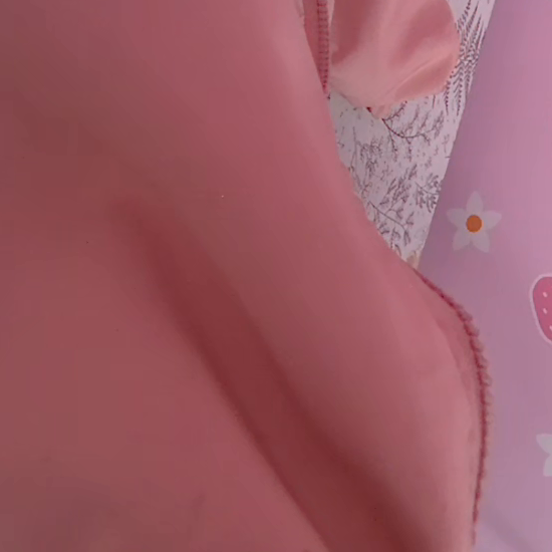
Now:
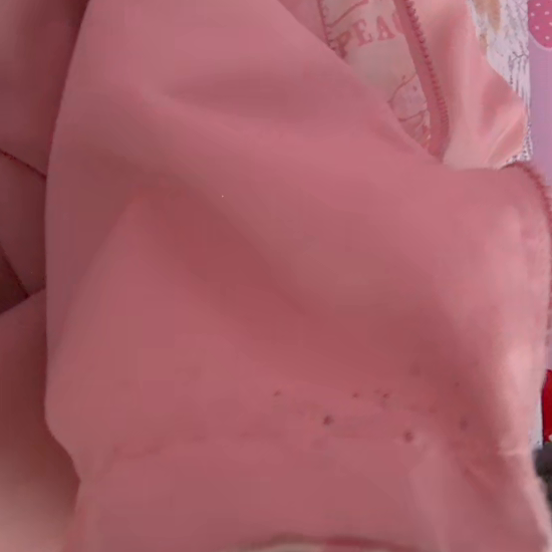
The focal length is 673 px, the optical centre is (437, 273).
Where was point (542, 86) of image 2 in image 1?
[502, 23]
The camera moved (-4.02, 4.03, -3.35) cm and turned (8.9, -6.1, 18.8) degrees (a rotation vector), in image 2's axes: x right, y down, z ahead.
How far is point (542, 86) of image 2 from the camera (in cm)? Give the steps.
Same point in image 1: (502, 23)
Lens distortion: small, but non-square pixels can throw off triangulation
Depth ≈ 80.2 cm
